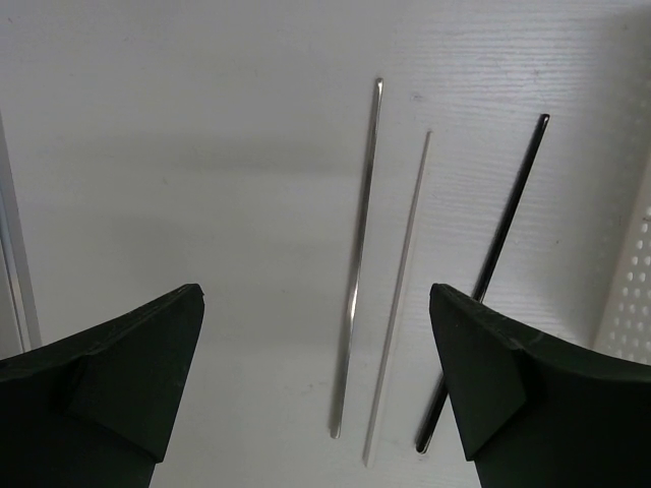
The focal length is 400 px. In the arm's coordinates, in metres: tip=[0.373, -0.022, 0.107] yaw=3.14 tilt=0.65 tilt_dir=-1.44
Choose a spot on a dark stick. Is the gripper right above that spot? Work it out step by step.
Dark stick: pixel (423, 439)
Where the gripper would land: (335, 238)
Gap right in the picture ≈ 0.060 m
Gap up in the picture ≈ -0.144 m
Picture right, in the arm's axes = (cos(yaw), sin(yaw)) = (cos(3.14), sin(3.14)) = (-1.000, 0.002)
Picture up, in the arm's axes = (-sin(yaw), cos(yaw)) = (-0.002, -1.000)
Move = gap right × picture right + gap up × picture up = 0.060 × (-1.000, 0.002) + (-0.144) × (-0.002, -1.000) = (-0.060, 0.144) m
Goal = tip + move = (0.373, -0.022) + (-0.060, 0.144) = (0.313, 0.122) m
Distance to move = √((-0.060)² + 0.144²) = 0.156 m
Lined up (within 0.02 m)? 0.156 ≥ 0.02, so no
